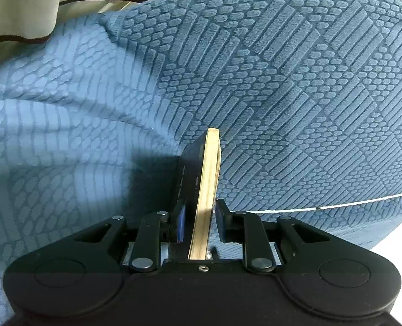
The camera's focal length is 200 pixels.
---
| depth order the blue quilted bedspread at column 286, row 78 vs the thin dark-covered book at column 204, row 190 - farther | The blue quilted bedspread |
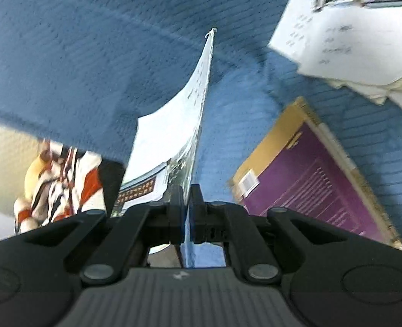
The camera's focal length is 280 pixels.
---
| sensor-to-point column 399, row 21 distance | 21 centimetres |
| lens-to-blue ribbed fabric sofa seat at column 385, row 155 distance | 24 centimetres |
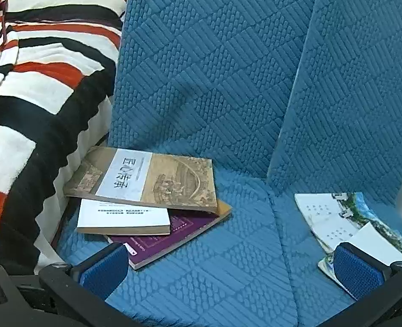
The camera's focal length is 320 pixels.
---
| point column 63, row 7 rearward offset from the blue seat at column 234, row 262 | 58 centimetres |
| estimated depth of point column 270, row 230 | 60 centimetres |
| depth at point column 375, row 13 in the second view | 24 centimetres |
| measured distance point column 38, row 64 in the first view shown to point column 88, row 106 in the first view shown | 7 centimetres |
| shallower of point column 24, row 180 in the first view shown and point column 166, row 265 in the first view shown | Point column 166, row 265 in the first view shown |
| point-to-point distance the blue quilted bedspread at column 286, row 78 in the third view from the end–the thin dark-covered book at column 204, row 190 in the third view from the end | 16 centimetres |
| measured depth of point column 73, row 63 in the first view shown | 15 centimetres |
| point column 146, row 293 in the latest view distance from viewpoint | 44 centimetres |
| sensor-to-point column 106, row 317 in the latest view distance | 7 centimetres |
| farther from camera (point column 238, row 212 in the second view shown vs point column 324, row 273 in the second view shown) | Point column 238, row 212 in the second view shown |
